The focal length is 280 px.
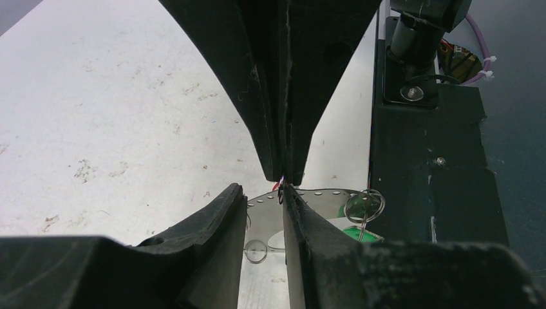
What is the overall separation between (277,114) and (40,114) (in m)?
0.47

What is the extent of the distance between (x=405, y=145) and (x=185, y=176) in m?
0.27

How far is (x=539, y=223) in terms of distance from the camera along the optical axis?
28.1cm

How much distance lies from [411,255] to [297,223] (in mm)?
59

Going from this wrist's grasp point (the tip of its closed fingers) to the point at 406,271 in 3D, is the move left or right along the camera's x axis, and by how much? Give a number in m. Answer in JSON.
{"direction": "right", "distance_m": 0.020}

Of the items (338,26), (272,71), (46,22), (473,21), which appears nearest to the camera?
(338,26)

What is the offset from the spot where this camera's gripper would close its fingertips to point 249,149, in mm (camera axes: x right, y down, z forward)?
(-23, -28, 205)

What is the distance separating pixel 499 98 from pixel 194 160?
41.4cm

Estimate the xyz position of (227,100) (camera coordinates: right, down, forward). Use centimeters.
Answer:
(-6.3, -8.3, 40.2)

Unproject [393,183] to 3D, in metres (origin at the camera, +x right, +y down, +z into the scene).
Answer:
(0.139, 0.029, 0.317)

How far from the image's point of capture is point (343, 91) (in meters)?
0.40

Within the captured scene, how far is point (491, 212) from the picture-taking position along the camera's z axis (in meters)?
0.29

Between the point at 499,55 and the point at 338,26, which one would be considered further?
the point at 499,55

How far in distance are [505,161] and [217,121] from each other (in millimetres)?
357

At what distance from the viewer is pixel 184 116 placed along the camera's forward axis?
39.2cm

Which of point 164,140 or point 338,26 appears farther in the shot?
point 164,140

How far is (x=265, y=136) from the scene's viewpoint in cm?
11.0

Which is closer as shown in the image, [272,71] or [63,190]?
[272,71]

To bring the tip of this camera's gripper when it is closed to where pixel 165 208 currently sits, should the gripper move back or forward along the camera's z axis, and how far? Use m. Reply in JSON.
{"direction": "forward", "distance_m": 0.169}

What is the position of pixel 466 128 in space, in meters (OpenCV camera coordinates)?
(0.247, -0.037, 0.349)

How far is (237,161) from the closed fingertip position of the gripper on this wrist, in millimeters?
200

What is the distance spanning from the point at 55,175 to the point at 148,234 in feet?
0.54

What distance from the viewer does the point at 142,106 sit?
41.0 centimetres

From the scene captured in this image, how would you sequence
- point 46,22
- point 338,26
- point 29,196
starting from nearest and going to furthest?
point 338,26, point 29,196, point 46,22

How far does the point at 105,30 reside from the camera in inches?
20.74

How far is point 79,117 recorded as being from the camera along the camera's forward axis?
0.41 metres

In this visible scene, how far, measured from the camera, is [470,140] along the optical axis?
1.110 ft
